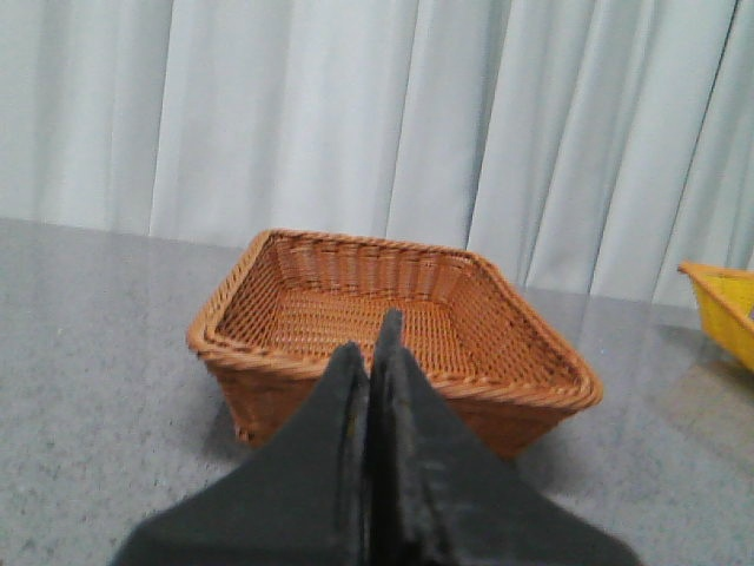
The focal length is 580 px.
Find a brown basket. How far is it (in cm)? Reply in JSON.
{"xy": [302, 294], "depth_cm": 60.5}
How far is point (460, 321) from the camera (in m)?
0.557
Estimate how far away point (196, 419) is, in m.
0.362
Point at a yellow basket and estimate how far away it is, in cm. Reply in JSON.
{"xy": [719, 317], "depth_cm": 59.6}
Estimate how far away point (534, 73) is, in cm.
74.9
